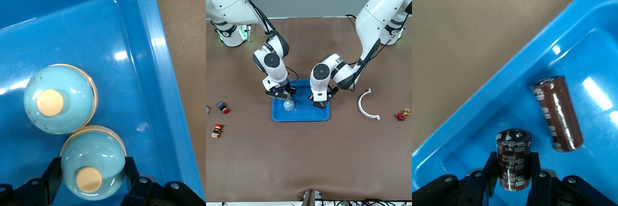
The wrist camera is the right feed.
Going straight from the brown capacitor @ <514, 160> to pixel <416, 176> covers 4 inches.
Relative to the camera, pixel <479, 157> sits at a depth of 7 inches.
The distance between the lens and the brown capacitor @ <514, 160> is 5 inches.
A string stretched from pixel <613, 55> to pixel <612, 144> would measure 3 inches.
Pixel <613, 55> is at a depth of 5 inches.
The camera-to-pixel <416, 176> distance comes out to 6 inches.
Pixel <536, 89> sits 5 inches from the camera.
